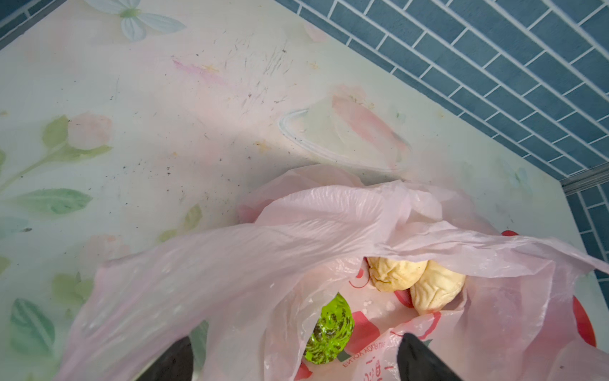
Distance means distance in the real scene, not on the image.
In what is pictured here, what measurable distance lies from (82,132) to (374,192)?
0.303 metres

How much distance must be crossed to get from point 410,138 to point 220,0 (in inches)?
16.66

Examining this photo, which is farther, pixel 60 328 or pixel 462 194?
pixel 462 194

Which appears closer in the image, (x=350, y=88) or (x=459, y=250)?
(x=459, y=250)

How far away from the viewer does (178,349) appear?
7.9cm

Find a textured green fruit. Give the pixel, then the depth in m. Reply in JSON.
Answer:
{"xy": [328, 330], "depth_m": 0.200}

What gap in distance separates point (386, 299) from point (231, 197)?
0.237m

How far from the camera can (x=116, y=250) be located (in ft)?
0.719

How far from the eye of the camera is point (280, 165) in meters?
0.340

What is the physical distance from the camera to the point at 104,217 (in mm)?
226

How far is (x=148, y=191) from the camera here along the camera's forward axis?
254 mm

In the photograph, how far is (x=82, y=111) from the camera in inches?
10.29

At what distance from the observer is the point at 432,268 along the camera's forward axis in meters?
0.293

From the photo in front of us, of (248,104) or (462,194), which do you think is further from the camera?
(462,194)

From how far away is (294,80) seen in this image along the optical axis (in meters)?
0.428

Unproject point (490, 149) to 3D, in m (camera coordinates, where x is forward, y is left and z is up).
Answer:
(0.624, -0.460, 0.091)

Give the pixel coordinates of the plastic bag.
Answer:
[220,268]

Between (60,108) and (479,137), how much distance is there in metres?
0.790

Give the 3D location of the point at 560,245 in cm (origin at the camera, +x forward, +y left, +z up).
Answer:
(23.1, -23.7, -4.8)
